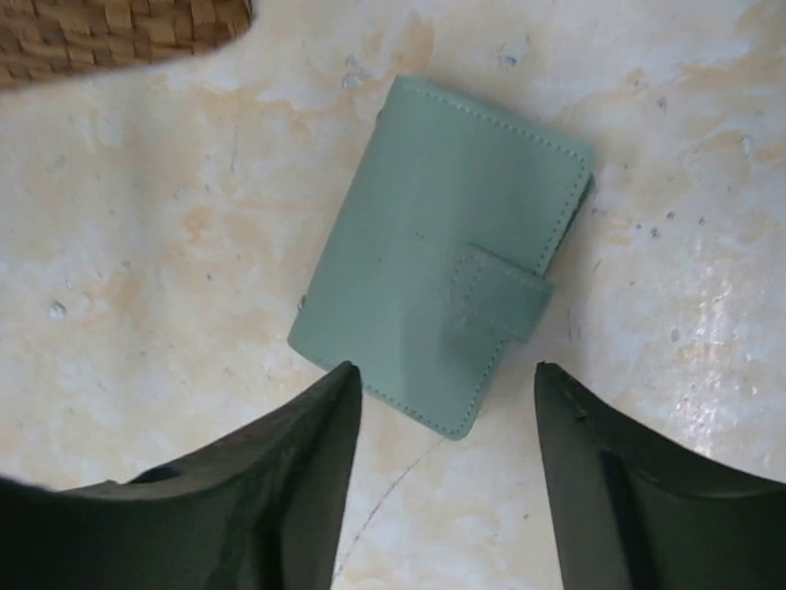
Question: How far must you still advance to be level with the wicker basket at (17,42)?
A: 8.1 inches B: 31.4 inches C: 16.0 inches D: 4.1 inches
Answer: D

Question: How much lateral travel brings the tool tip in line with the wicker basket at (17,42)?
A: right 5.9 inches B: left 5.9 inches
Answer: B

